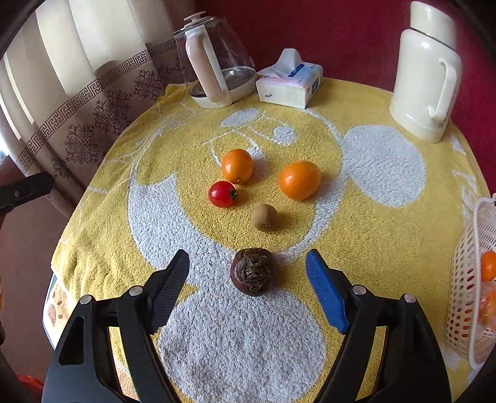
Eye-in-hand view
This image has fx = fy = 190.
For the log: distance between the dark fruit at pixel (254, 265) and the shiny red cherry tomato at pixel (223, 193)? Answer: I get 3.3 inches.
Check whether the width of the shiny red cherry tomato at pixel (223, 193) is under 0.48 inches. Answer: no
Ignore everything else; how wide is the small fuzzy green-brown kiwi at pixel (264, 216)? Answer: Best guess: 0.9 inches.
